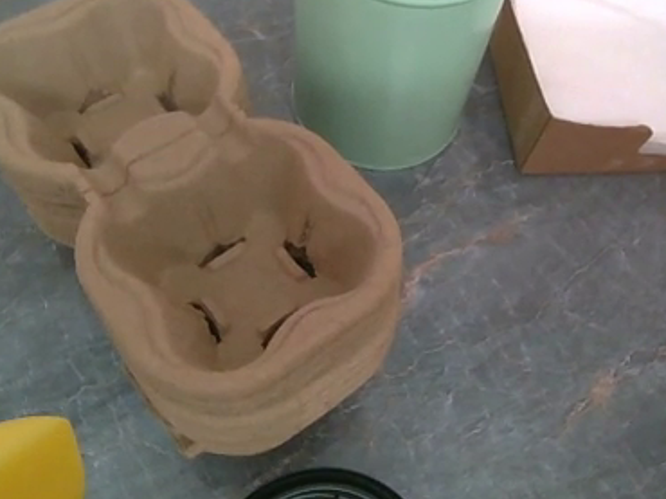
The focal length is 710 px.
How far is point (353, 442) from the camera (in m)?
0.34
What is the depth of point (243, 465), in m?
0.32
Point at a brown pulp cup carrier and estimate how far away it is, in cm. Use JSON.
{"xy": [240, 253], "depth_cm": 29.8}
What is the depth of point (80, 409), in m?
0.32
